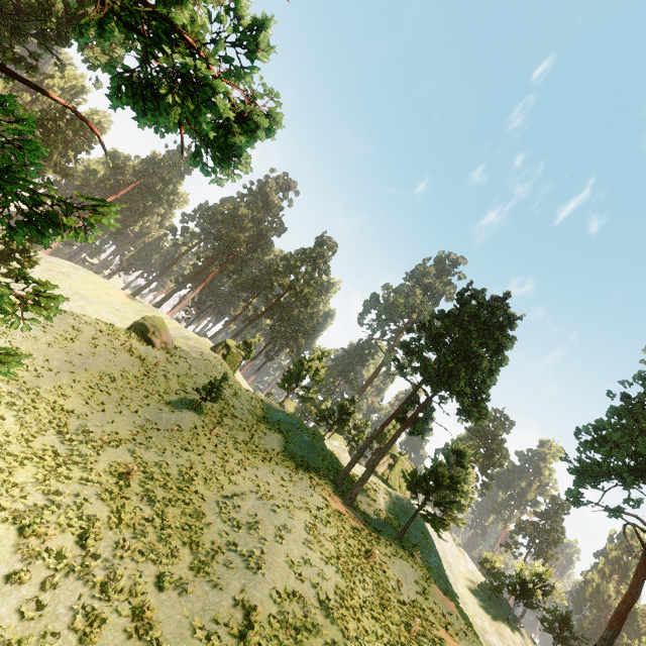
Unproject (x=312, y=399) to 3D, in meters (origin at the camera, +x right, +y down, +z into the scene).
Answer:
(-1.31, 9.44, 40.03)

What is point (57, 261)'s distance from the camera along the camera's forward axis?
53.8 metres

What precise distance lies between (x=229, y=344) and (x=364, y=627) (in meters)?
34.9

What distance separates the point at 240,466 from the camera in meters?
21.4

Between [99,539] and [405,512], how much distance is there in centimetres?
3088

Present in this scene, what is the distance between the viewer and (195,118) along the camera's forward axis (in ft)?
17.3

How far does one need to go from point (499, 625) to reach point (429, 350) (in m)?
29.4

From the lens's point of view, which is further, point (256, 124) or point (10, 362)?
point (256, 124)

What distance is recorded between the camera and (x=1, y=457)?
13.0 m

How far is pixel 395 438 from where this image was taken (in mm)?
28453

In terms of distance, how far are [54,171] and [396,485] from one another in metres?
69.2

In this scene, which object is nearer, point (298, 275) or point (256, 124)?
point (256, 124)

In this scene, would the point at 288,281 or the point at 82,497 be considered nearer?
the point at 82,497

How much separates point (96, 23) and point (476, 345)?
95.5 ft

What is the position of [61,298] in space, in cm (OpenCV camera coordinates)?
(-482, -45, 594)

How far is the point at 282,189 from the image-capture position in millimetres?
76125

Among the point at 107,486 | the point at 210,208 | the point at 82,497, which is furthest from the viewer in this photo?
the point at 210,208

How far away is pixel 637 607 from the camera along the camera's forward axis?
6631 centimetres

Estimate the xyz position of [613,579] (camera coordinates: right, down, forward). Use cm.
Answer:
(6334, 5607, 7050)

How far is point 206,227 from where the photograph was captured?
224 ft

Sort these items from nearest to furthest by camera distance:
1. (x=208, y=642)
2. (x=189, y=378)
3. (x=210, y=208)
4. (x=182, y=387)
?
(x=208, y=642) < (x=182, y=387) < (x=189, y=378) < (x=210, y=208)

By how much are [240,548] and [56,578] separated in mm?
6674

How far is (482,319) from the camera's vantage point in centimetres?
3161
